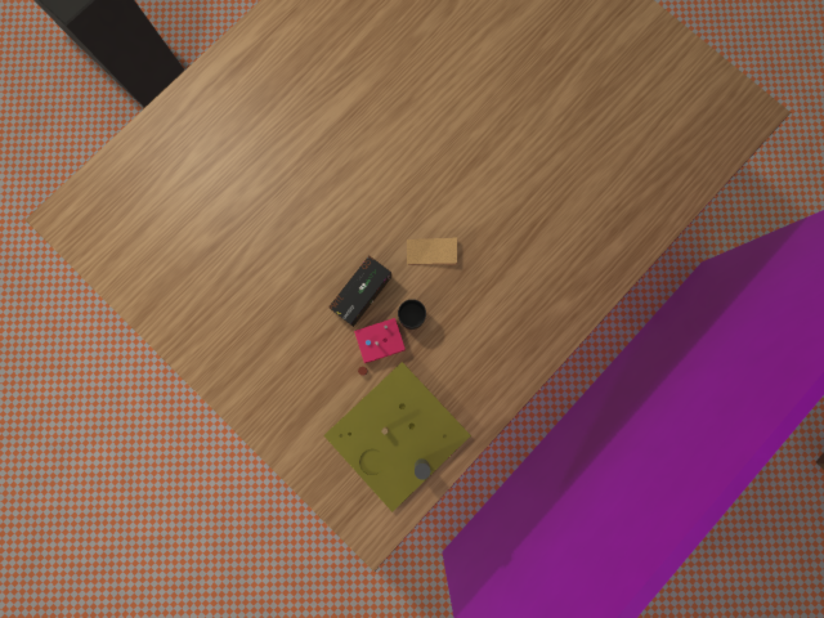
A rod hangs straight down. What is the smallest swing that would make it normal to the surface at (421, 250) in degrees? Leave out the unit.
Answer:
11
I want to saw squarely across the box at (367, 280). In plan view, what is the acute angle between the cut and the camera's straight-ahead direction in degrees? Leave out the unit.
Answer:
53
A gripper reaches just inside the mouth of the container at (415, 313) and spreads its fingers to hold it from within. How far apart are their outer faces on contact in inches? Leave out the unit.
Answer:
2
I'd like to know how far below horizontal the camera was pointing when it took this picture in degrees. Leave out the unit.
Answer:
82
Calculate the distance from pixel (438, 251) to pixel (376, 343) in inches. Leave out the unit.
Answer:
9
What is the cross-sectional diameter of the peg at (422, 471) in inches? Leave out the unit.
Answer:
1
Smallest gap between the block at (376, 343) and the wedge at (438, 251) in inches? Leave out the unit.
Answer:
4
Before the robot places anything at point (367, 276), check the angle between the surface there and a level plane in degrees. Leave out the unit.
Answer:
0
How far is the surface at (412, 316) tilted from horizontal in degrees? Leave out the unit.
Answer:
0
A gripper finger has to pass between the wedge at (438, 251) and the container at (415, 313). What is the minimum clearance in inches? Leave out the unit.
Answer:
3
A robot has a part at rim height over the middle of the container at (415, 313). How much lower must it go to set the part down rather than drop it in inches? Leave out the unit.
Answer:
2
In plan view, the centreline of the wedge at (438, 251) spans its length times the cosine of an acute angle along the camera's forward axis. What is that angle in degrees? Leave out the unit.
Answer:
89
